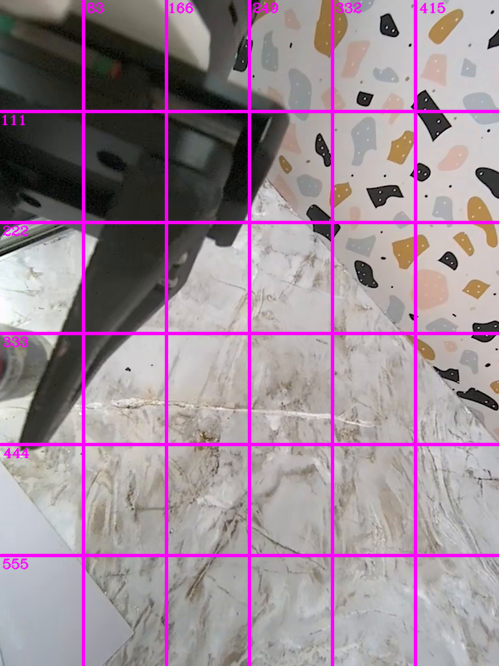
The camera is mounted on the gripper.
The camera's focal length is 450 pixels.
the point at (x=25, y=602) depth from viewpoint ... 31 centimeters
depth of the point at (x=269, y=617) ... 39 centimeters
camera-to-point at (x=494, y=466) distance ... 63 centimeters
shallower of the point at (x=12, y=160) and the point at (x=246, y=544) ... The point at (x=12, y=160)
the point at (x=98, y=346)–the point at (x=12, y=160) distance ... 7 centimeters
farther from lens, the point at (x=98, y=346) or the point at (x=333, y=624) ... The point at (x=333, y=624)
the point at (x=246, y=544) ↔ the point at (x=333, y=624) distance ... 11 centimeters
